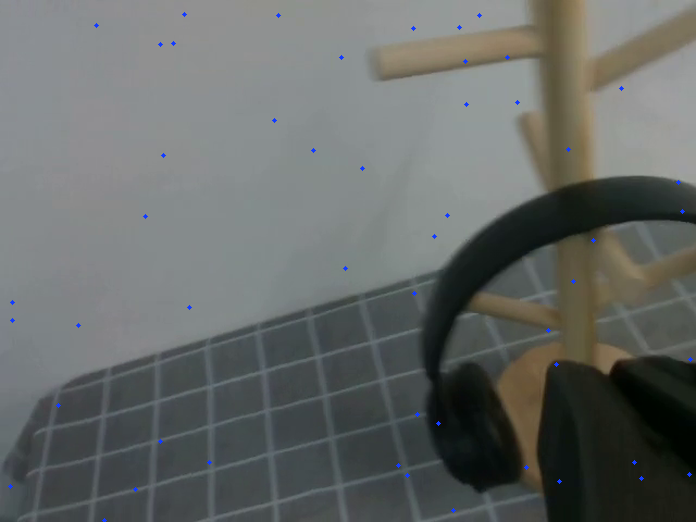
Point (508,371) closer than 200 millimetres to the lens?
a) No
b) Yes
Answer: a
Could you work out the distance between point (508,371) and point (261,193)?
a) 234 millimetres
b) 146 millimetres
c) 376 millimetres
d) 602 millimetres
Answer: a
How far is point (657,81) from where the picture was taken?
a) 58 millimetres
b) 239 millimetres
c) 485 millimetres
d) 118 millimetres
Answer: c
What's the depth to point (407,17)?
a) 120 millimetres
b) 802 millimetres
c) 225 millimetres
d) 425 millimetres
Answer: d
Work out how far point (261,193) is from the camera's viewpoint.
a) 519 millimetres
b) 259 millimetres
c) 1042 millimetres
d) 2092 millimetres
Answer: a
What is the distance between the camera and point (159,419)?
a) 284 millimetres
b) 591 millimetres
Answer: b
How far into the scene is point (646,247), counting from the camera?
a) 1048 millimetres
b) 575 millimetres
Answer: b
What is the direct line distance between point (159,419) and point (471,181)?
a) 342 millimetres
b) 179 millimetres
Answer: a
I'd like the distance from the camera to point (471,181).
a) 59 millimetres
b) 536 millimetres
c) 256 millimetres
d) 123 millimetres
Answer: b
